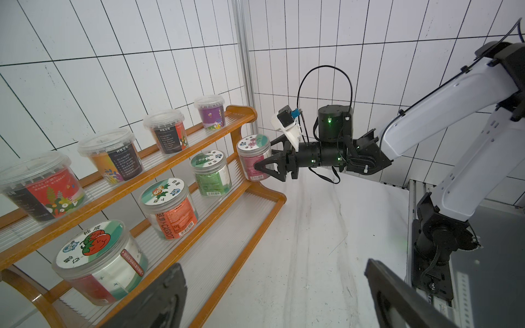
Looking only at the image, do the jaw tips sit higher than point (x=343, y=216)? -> no
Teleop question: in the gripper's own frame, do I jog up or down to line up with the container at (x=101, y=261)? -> down
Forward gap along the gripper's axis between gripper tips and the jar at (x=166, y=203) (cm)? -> 19.2
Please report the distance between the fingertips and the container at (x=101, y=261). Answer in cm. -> 28.6
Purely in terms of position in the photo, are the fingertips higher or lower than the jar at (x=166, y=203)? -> lower
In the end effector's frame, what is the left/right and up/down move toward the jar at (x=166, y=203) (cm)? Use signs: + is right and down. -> (-18.0, 11.0)
